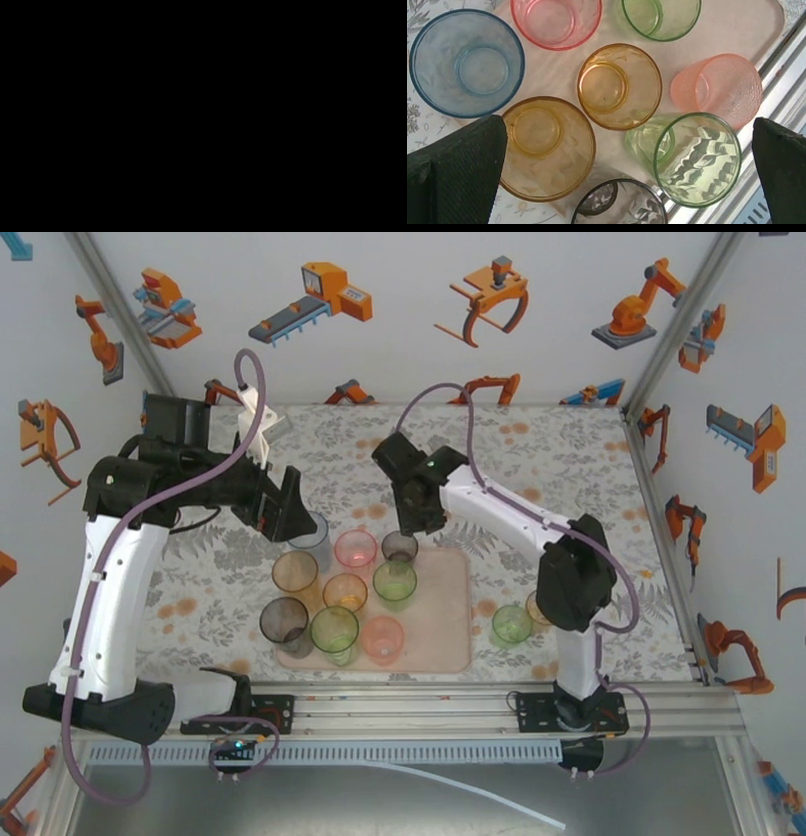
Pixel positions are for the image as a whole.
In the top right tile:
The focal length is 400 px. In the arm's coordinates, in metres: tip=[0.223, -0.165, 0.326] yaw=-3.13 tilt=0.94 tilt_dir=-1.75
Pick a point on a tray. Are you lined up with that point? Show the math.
Tray: at (730, 2)
Spot straight below the gripper: (574, 108)
Error right in the picture: about 0.215 m
Error up in the picture: about 0.130 m
Picture right, in the arm's axes = (cos(yaw), sin(yaw)) = (cos(-3.13), sin(-3.13)) = (-1.000, -0.012)
Picture up, in the arm's axes = (-sin(yaw), cos(yaw)) = (0.012, -1.000)
Move = error right * picture right + error up * picture up = 0.215 * (-1.000, -0.012) + 0.130 * (0.012, -1.000) = (-0.213, -0.133) m
Goal = tip + move = (0.223, -0.165) + (-0.213, -0.133) = (0.010, -0.298) m
Distance to move = sqrt((-0.213)^2 + (-0.133)^2) = 0.251 m
Lined up (within 0.02 m)? 0.251 >= 0.02, so no
